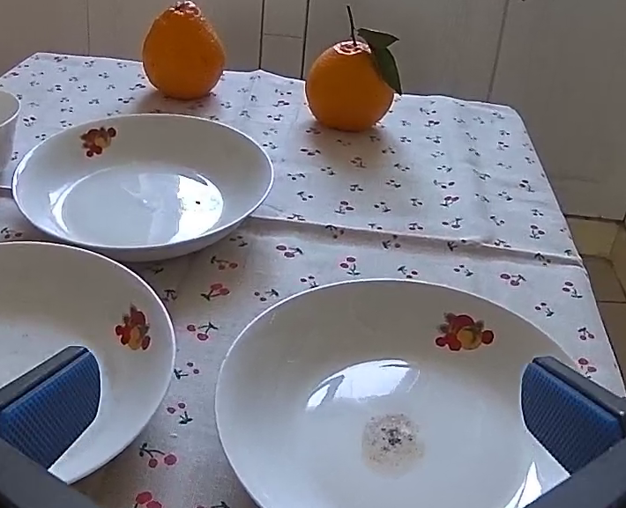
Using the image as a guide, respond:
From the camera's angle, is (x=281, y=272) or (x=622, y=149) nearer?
(x=281, y=272)

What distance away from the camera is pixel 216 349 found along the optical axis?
354 mm

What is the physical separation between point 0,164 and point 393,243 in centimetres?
30.2

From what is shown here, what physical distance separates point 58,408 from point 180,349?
242 mm

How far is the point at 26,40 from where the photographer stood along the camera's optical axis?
1.296 meters

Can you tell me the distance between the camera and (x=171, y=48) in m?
0.597

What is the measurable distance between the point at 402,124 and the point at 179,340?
0.364 metres

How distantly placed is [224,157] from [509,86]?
3.070 feet

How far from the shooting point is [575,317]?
40.4 centimetres

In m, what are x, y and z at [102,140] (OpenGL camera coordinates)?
(-0.168, 0.089, -0.501)

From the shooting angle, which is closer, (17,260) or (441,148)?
(17,260)

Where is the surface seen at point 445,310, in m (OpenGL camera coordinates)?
(0.074, -0.032, -0.363)

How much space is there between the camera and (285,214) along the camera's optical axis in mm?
479

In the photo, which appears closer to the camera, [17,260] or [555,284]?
[17,260]

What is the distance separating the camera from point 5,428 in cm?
9.4

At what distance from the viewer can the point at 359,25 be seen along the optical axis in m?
1.226

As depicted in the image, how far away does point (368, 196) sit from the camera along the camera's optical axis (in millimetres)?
512

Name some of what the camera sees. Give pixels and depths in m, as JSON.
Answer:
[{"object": "stained plate", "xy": [387, 404], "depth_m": 0.329}]
